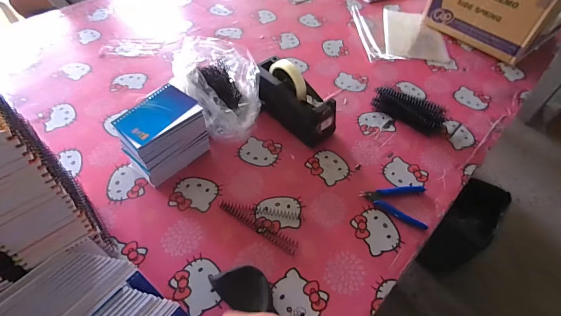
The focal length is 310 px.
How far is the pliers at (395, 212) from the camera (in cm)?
57.3
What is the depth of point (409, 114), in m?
0.685
